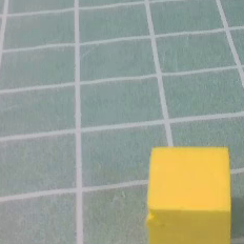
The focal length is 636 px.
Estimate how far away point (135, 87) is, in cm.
36.8
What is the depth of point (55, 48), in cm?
40.1
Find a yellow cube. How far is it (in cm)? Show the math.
Pixel: (191, 201)
Edge pixels: (147, 202), (230, 202)
Apparent span = 230 - 147 = 83 px
Real span ≈ 3.4 cm
Depth = focal length × real span / apparent span = 636 × 3.4 / 83 = 26.1 cm
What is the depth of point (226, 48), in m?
0.392
